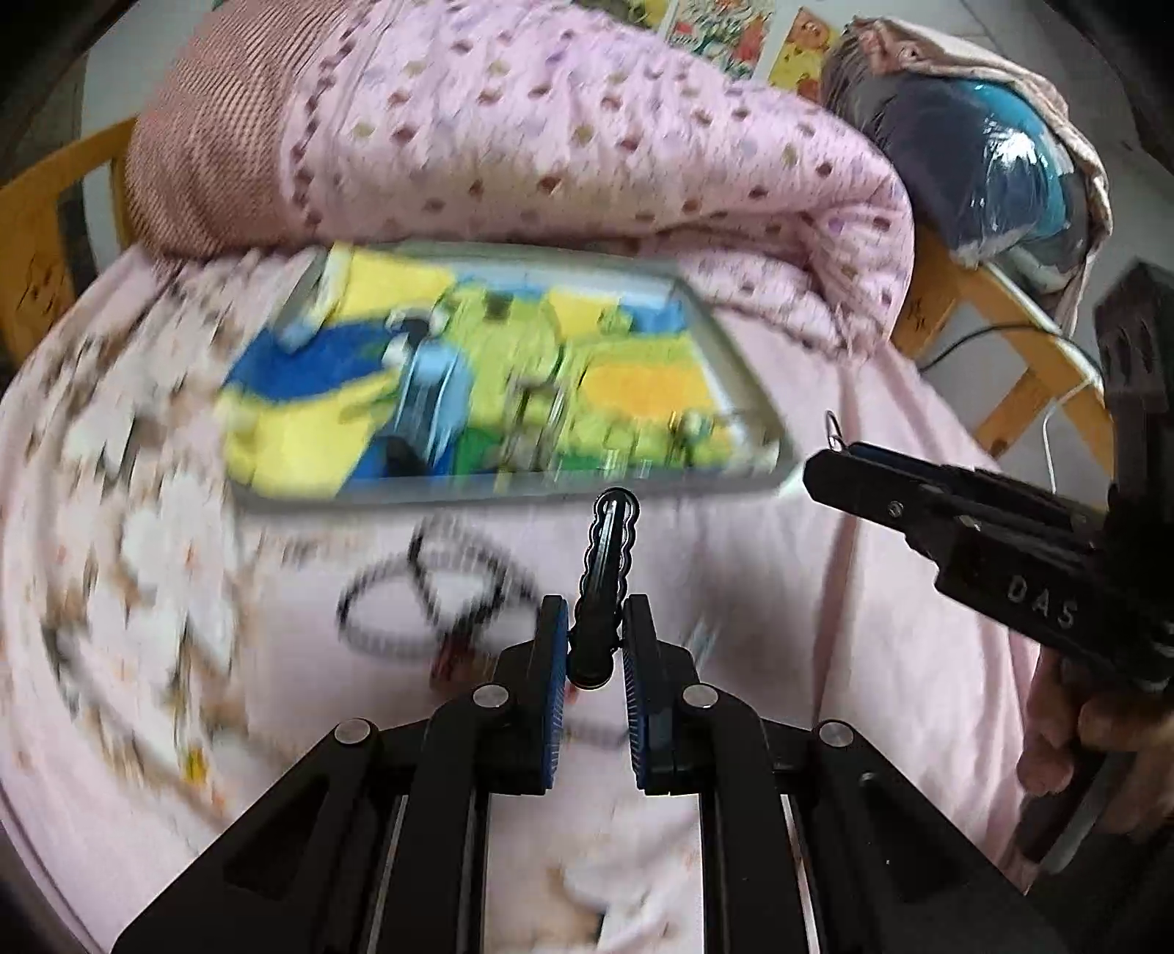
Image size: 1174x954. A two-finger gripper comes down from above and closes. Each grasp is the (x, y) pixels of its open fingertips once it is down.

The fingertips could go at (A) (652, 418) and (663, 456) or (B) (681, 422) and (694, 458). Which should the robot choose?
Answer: B

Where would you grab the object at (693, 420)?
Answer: [[655, 417], [721, 462]]

